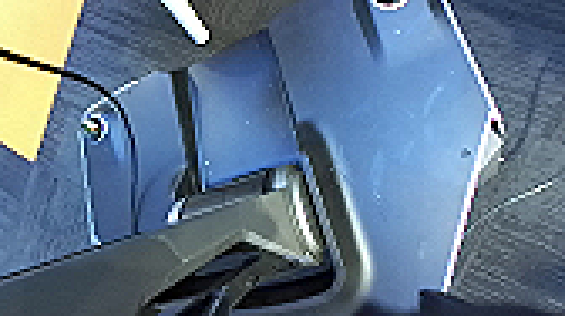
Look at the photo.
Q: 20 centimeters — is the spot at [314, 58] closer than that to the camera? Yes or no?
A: no
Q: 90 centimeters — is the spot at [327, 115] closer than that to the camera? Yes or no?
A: yes
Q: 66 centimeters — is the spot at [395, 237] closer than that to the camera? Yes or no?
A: yes
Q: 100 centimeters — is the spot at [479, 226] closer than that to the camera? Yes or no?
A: yes
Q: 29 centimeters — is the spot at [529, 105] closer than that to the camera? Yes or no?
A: no
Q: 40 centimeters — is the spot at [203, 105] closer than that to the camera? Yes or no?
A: no
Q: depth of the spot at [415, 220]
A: It's about 35.8 centimeters away.
